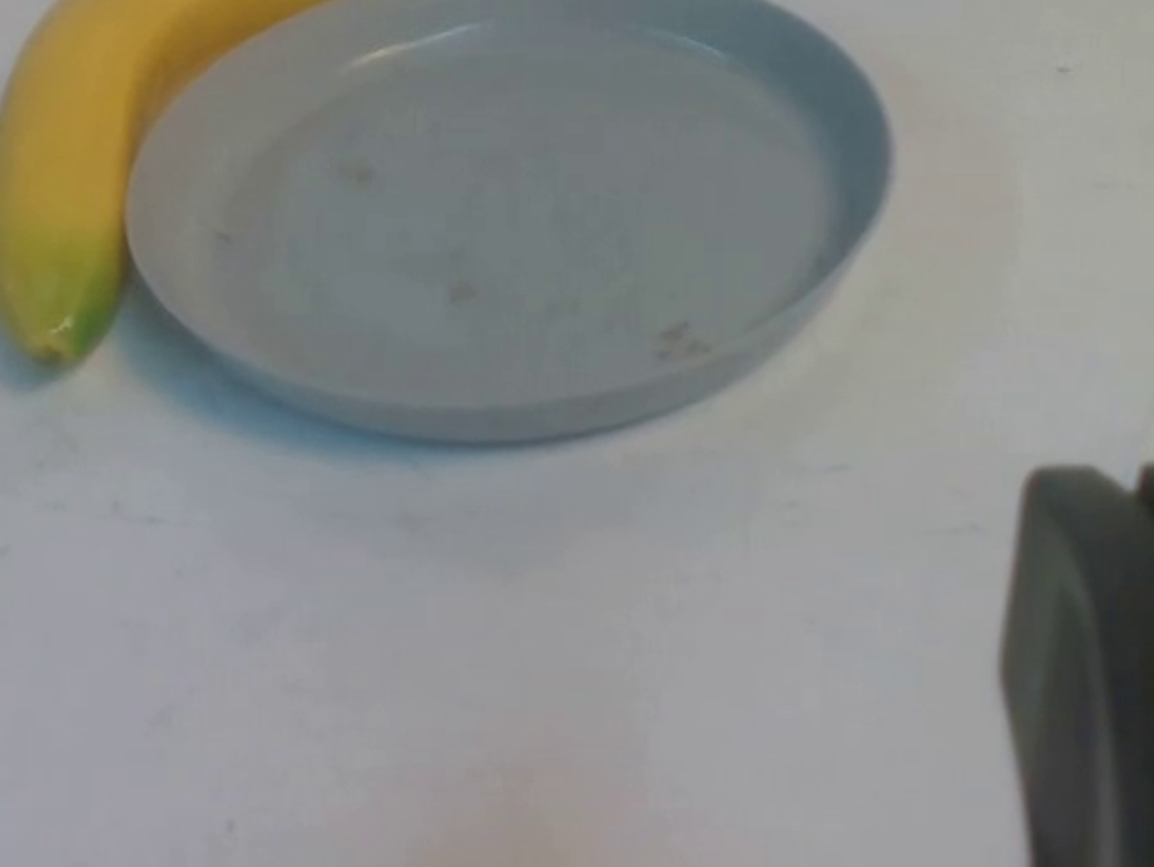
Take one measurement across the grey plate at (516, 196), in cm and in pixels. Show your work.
Real size ≈ 17.7 cm
Opposite edges: (130, 204), (880, 204)
Apparent size = 880 − 130 = 750 px
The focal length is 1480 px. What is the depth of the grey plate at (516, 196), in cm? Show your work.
Distance = focal length × real size ÷ apparent size = 1480 × 17.7 ÷ 750 = 34.9 cm
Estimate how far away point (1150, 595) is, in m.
0.09
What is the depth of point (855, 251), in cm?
32.6
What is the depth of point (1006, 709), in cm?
25.7
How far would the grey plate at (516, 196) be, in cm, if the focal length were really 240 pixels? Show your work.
Distance = focal length × real size ÷ apparent size = 240 × 17.7 ÷ 750 = 5.7 cm
